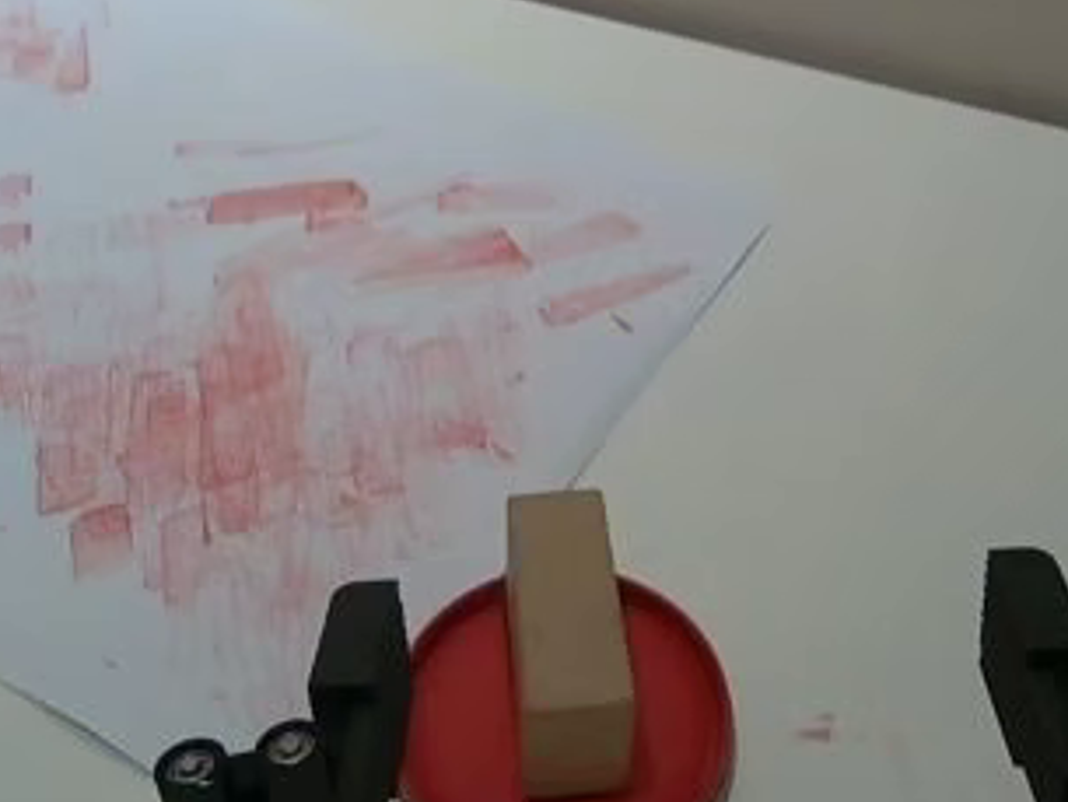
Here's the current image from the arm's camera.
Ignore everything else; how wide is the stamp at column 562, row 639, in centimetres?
1.9
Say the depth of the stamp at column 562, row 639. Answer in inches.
9.2
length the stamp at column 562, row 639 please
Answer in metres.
0.053
